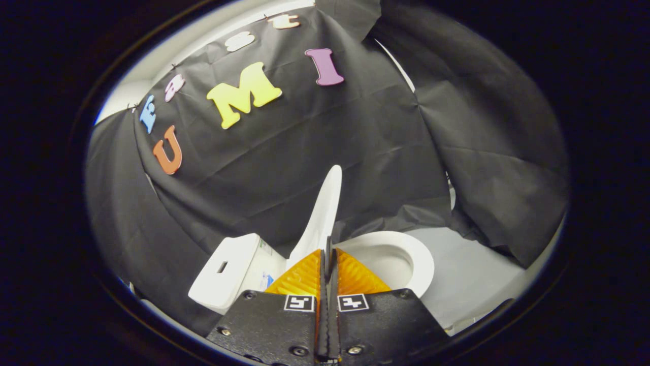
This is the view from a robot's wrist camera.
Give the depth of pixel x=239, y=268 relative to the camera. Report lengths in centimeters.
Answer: 33.9 centimeters
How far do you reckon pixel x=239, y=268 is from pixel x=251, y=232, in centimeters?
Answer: 83.2 centimeters
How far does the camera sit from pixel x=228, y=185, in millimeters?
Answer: 900 millimeters
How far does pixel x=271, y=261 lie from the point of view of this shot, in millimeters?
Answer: 484 millimeters
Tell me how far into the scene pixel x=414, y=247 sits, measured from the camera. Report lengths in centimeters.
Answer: 39.9 centimeters
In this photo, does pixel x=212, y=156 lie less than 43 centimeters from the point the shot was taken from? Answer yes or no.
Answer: No
